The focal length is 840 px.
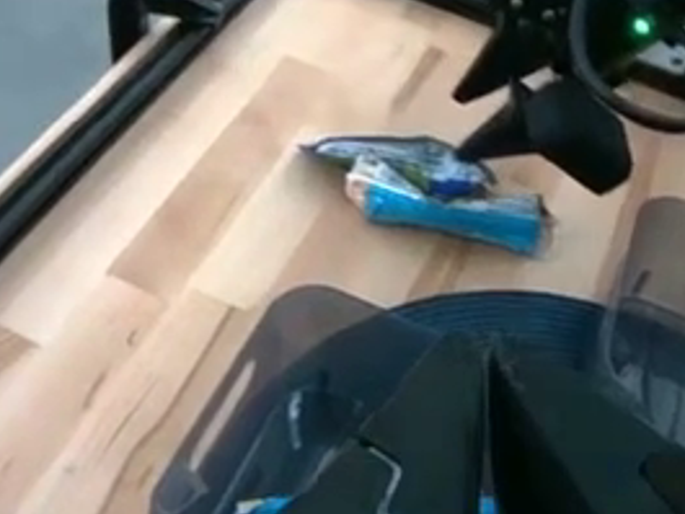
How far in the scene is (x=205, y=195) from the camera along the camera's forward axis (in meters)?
0.53

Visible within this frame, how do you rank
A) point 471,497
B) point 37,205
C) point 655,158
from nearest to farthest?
1. point 471,497
2. point 37,205
3. point 655,158

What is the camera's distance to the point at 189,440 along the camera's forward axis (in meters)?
0.35

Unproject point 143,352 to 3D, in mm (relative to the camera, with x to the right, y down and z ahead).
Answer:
(-105, 50, 458)

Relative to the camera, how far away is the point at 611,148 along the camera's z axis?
42.0 cm

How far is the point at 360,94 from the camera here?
0.59 m

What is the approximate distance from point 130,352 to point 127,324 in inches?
0.72

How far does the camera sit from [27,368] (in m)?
0.45

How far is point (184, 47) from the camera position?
591mm

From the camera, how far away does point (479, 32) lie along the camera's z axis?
0.65 metres

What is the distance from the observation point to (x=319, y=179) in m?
0.54

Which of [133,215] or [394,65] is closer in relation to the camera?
[133,215]

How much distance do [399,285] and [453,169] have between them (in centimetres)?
8.6

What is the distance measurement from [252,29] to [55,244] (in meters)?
0.23

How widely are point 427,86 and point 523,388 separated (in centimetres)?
54.0

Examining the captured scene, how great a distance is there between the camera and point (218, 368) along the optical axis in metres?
0.46

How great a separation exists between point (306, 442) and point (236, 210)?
16.0cm

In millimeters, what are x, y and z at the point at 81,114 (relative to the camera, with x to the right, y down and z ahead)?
(-164, -90, 539)

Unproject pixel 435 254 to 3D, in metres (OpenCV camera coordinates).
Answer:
(0.058, -0.002, 0.515)

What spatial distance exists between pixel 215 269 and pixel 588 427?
1.409 ft

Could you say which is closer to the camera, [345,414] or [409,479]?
[409,479]

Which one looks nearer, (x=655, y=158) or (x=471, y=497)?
(x=471, y=497)

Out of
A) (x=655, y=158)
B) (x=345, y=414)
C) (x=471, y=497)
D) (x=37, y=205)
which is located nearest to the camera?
(x=471, y=497)
